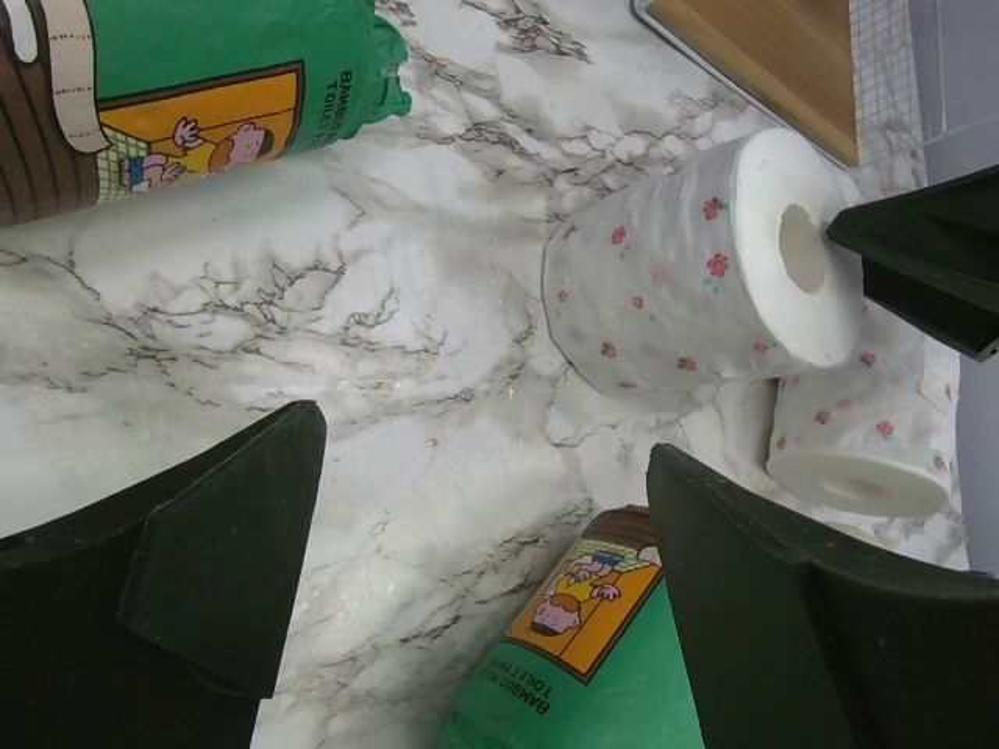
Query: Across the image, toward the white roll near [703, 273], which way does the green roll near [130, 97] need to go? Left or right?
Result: right
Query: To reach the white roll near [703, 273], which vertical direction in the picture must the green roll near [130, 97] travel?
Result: down
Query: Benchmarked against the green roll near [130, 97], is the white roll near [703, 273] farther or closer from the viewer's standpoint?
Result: farther
